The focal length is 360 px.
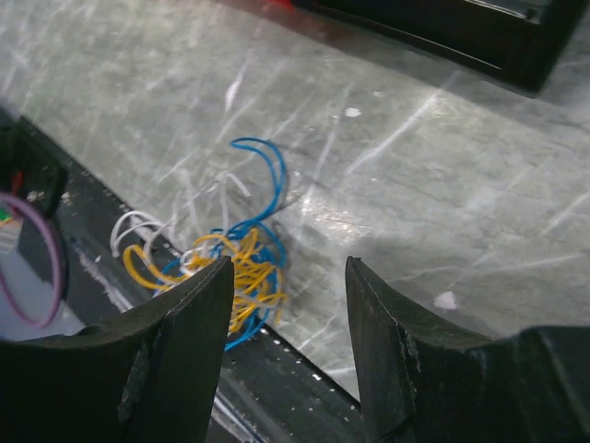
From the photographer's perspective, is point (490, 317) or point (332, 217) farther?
point (332, 217)

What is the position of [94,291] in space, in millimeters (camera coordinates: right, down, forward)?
(-178, 61, 308)

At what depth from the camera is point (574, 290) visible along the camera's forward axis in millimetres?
145

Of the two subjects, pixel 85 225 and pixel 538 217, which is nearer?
pixel 538 217

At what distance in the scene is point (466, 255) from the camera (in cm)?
16.6

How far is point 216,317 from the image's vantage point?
118mm

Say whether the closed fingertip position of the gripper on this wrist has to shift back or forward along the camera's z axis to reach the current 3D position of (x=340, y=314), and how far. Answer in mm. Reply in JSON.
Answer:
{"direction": "forward", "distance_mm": 48}

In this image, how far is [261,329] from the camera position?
0.735 feet

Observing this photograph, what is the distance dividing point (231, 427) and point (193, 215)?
0.467 ft

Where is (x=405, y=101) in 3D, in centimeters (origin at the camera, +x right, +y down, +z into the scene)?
(5.1, -5.9, 17.9)

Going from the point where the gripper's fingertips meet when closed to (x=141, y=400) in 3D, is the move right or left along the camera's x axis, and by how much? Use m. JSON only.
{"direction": "left", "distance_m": 0.024}

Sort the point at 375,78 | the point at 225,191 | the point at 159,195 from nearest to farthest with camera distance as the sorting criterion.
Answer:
the point at 375,78, the point at 225,191, the point at 159,195

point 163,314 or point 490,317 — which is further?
point 490,317

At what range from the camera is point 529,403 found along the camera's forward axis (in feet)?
0.11

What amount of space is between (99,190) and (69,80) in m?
0.12

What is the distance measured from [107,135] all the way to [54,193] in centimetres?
8.6

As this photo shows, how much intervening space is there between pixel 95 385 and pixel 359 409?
17.0 centimetres

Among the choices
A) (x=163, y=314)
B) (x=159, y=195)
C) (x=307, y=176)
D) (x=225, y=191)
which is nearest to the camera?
(x=163, y=314)

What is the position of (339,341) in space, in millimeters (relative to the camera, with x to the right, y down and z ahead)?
(21, 67, 198)

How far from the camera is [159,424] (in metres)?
0.07

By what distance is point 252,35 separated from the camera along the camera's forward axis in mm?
228

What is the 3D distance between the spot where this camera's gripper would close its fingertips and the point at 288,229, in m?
0.07

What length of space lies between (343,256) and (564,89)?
0.12m

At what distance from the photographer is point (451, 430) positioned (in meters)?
0.05

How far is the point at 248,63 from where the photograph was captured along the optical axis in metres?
0.23

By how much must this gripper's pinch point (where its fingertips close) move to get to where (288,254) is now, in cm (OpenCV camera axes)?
(-0.3, 0.2, 6.5)

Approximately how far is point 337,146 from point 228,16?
123 millimetres
